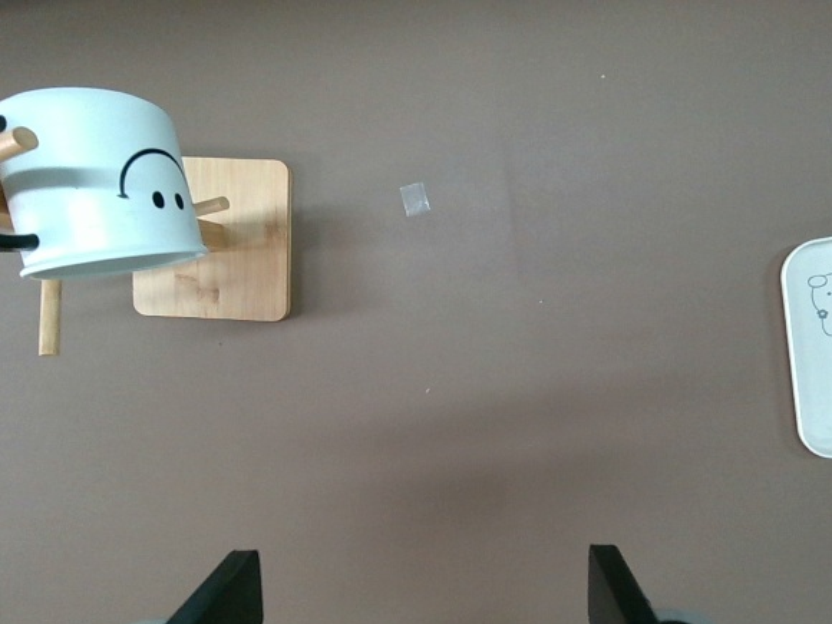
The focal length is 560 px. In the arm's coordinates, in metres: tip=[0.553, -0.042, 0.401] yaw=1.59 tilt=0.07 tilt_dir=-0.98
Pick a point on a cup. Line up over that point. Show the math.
Cup: pixel (101, 197)
Spot straight below the gripper: (476, 361)
Offset right in the picture ≈ -0.179 m
Offset up in the picture ≈ 0.128 m
Picture right, in the arm's axes = (cos(yaw), sin(yaw)) = (cos(1.59), sin(1.59)) = (-0.019, 1.000)
Picture up, in the arm's axes = (-sin(yaw), cos(yaw)) = (-1.000, -0.019)
Move = offset right × picture right + offset up × picture up = -0.179 × (-0.019, 1.000) + 0.128 × (-1.000, -0.019) = (-0.125, -0.181) m
Goal = tip + move = (0.553, -0.042) + (-0.125, -0.181) = (0.428, -0.223) m
Length of the move = √((-0.125)² + (-0.181)²) = 0.220 m
Lined up to begin with (within 0.02 m)? 0.220 ≥ 0.02, so no
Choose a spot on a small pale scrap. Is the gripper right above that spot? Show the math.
Small pale scrap: pixel (416, 201)
Spot straight below the gripper: (476, 361)
Offset right in the picture ≈ -0.056 m
Offset up in the picture ≈ 0.161 m
Picture right, in the arm's axes = (cos(yaw), sin(yaw)) = (cos(1.59), sin(1.59)) = (-0.019, 1.000)
Picture up, in the arm's axes = (-sin(yaw), cos(yaw)) = (-1.000, -0.019)
Move = offset right × picture right + offset up × picture up = -0.056 × (-0.019, 1.000) + 0.161 × (-1.000, -0.019) = (-0.160, -0.059) m
Goal = tip + move = (0.553, -0.042) + (-0.160, -0.059) = (0.393, -0.101) m
Length of the move = √((-0.160)² + (-0.059)²) = 0.171 m
Lined up (within 0.02 m)? 0.171 ≥ 0.02, so no
